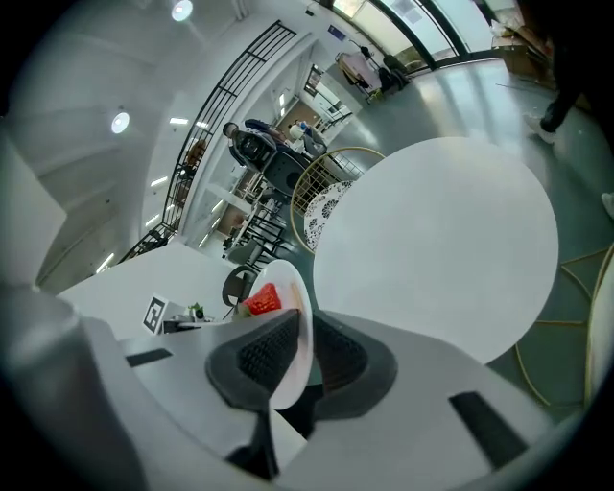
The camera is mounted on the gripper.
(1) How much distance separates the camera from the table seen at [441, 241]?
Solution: 17.5 centimeters
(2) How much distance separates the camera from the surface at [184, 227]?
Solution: 468.5 centimeters
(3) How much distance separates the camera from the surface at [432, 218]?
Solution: 20.3 centimeters
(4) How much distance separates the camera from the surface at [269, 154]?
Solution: 123.3 centimeters
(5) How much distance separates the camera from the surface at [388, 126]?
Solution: 189.0 centimeters
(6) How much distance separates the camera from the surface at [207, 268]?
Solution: 309.7 centimeters
